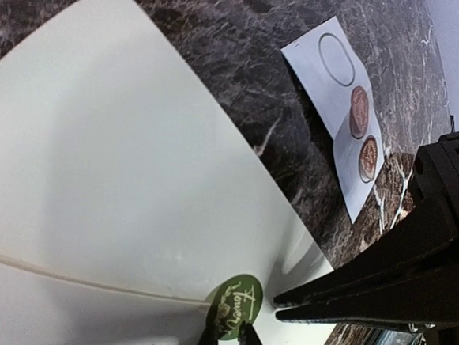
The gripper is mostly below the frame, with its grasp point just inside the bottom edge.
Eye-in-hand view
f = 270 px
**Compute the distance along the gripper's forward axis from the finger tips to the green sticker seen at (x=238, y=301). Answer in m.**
0.013 m

